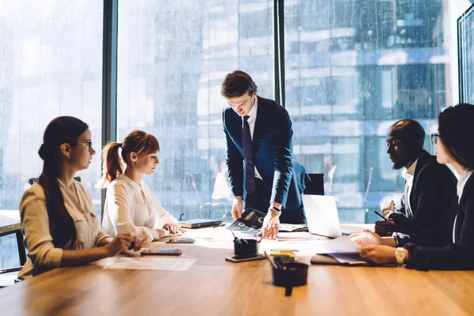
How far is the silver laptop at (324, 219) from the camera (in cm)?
212.7
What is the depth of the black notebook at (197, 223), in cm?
264.5
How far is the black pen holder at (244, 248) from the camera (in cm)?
169.4
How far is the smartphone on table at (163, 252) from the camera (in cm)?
176.8
